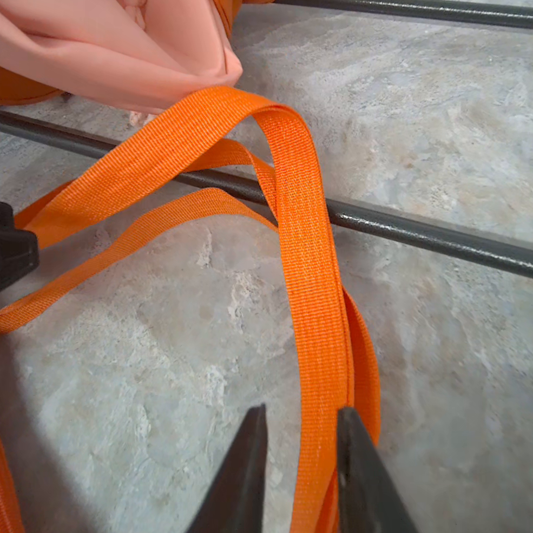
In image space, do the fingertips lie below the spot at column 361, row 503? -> no
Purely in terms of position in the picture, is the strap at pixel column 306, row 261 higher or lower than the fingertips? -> higher
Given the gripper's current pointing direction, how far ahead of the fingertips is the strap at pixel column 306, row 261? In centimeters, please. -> 8.4
